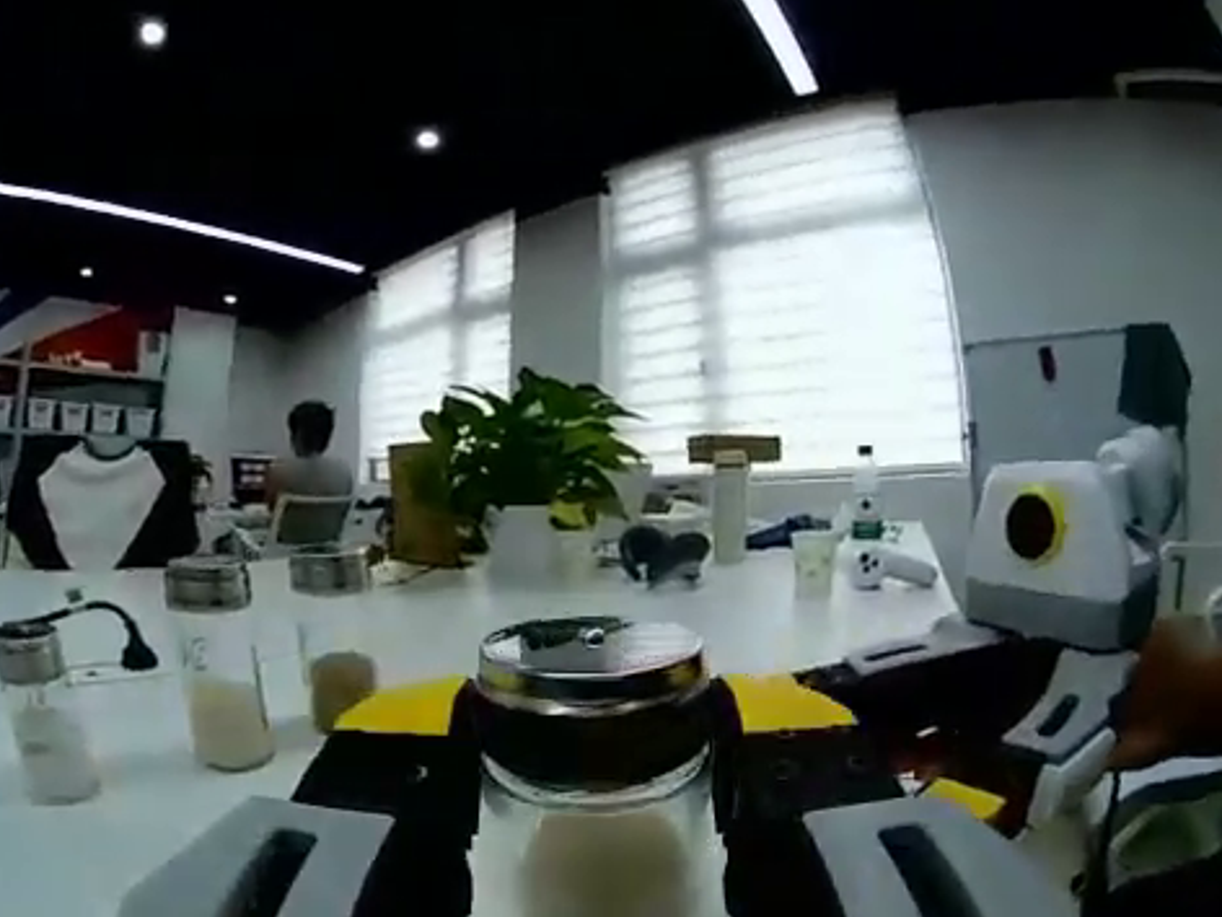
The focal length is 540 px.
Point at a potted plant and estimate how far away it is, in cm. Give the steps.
Position in the image: (534, 457)
Endpoints: (445, 501), (628, 444)
Apparent span = sqrt((628 - 445)^2 + (501 - 444)^2) = 192 px
Real span: about 32.1 cm
Depth = focal length * real span / apparent span = 540 * 32.1 / 192 = 90.3 cm
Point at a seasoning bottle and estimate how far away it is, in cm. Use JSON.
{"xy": [205, 586], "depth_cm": 22.4}
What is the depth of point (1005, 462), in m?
1.491
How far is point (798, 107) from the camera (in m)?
2.209
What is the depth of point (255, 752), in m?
0.226
